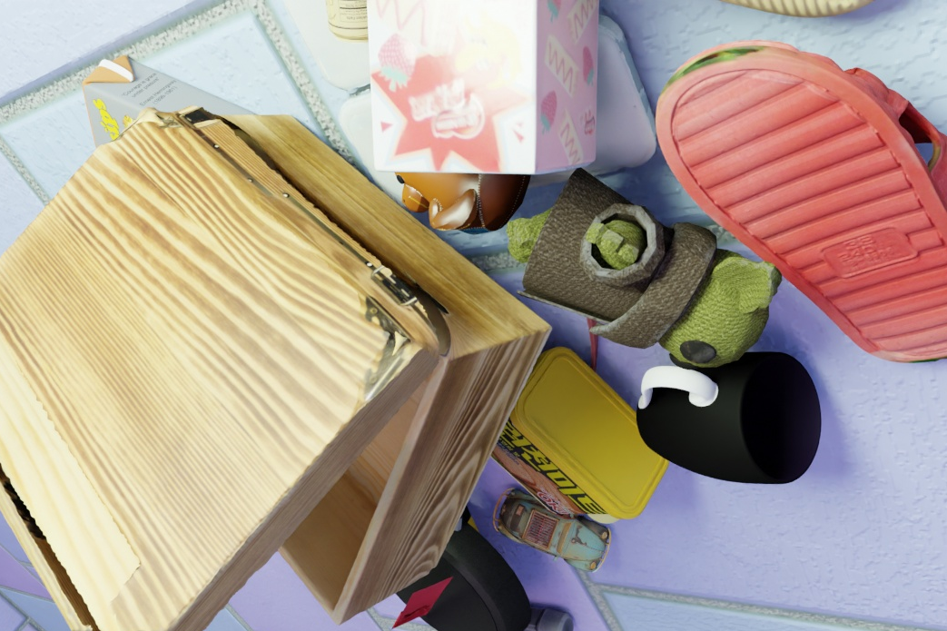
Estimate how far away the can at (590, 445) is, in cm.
64.8
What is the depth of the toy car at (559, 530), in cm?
76.9
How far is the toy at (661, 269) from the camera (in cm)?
48.3
